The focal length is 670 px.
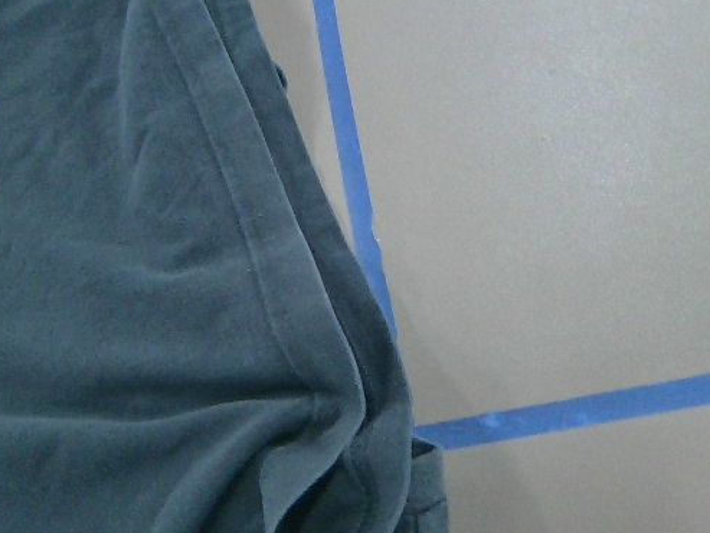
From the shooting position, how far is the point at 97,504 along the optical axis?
23.9cm

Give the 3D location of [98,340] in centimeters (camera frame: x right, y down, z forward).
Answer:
(-10.2, 2.9, 26.4)

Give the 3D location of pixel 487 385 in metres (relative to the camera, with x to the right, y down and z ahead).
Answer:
(0.047, 0.042, 0.238)

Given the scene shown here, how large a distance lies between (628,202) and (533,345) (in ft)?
0.218

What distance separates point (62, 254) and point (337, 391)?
141 millimetres

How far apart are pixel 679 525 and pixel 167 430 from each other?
173mm

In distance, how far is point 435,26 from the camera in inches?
11.81

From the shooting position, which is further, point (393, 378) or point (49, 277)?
point (49, 277)

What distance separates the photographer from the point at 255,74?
11.77 inches

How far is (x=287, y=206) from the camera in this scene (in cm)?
27.6

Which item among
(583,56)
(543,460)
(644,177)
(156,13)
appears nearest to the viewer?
(543,460)

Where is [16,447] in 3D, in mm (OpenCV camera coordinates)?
(-128, 68, 251)

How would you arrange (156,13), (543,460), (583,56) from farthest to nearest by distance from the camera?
1. (156,13)
2. (583,56)
3. (543,460)

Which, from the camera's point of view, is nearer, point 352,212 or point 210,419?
point 210,419

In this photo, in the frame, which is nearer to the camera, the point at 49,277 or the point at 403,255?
the point at 403,255

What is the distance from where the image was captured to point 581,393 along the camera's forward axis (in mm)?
231

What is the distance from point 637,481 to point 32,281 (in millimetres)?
248

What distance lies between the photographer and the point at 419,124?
283 millimetres

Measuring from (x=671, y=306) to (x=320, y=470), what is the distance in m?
0.134

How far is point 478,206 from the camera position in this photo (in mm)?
264

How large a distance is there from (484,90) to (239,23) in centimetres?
11.9

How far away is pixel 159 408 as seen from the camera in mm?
247

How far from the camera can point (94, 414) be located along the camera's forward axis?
0.254 meters
